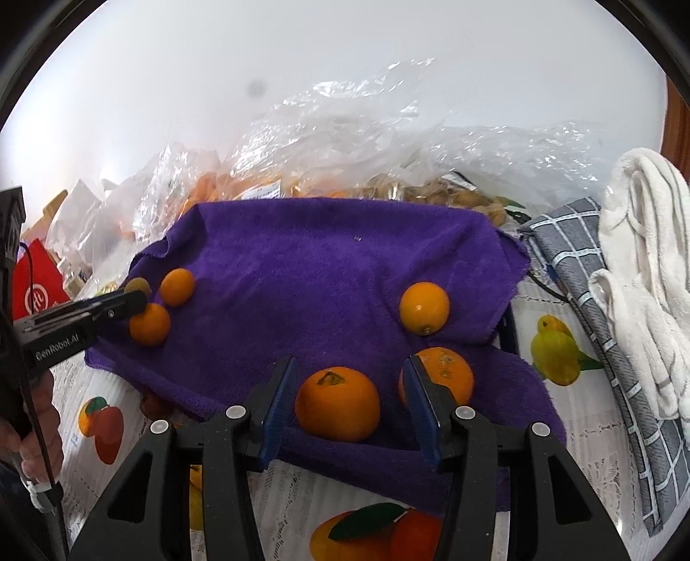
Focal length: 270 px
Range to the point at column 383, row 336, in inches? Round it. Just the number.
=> 7
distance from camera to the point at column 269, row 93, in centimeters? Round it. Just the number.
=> 27
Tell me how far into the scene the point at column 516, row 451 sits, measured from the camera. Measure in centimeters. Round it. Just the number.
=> 6
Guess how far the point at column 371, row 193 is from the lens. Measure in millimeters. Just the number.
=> 251
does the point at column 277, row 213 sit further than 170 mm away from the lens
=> Yes
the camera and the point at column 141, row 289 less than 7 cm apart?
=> No
